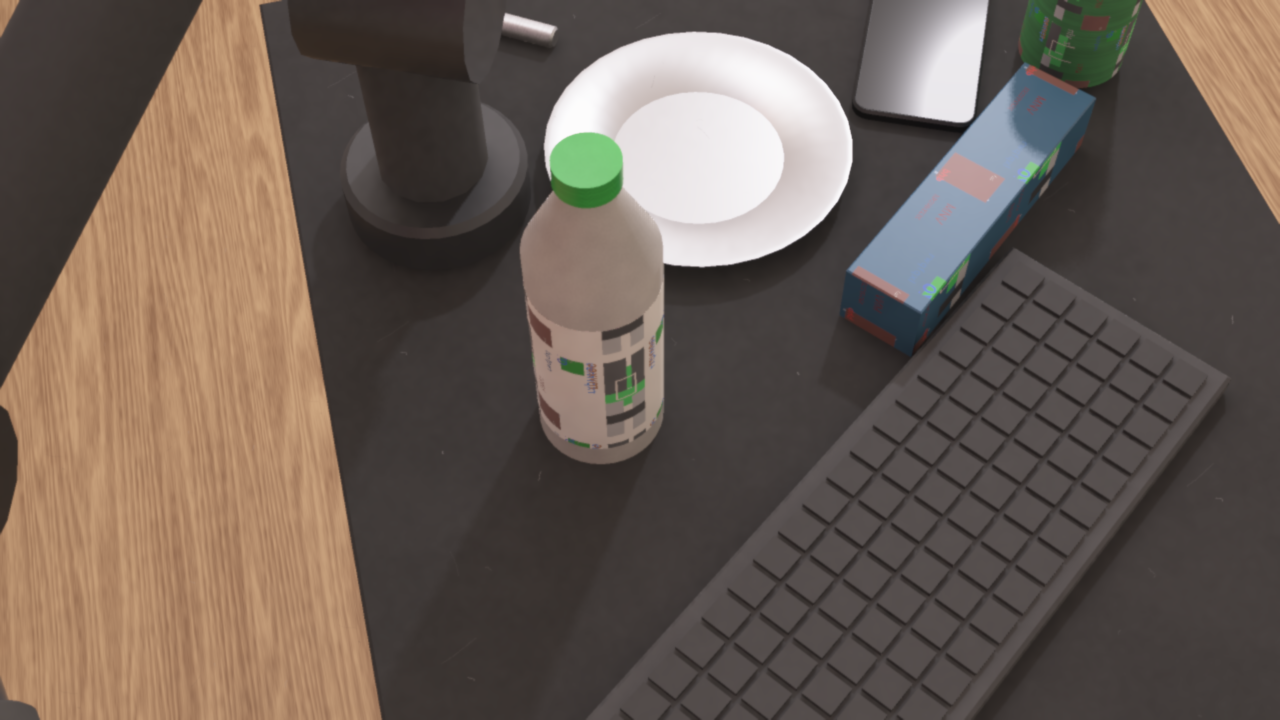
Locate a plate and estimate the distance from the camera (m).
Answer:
(714,141), 0.908 m

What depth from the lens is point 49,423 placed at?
166.5cm

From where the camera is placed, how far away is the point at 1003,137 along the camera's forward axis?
86.0 centimetres

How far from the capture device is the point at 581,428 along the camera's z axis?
0.772 metres

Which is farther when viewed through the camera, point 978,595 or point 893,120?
point 893,120

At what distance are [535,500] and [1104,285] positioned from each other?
0.323 m

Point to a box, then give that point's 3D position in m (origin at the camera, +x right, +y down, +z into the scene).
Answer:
[965, 209], at (0.168, -0.078, 0.833)

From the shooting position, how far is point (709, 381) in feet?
2.705

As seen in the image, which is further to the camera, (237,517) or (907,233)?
(237,517)

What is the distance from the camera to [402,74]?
2.516 ft

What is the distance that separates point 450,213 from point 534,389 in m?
0.104

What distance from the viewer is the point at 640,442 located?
0.795m

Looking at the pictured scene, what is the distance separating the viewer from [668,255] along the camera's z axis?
85.2 cm

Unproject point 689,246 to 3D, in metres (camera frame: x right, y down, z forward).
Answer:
(0.026, -0.060, 0.857)

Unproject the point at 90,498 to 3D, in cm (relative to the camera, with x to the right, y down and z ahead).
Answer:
(-55.1, 13.9, 161.6)

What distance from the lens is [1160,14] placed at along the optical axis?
1968mm

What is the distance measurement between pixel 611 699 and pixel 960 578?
17.0cm

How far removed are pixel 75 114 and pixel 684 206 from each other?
368 mm

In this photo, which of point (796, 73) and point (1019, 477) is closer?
point (1019, 477)
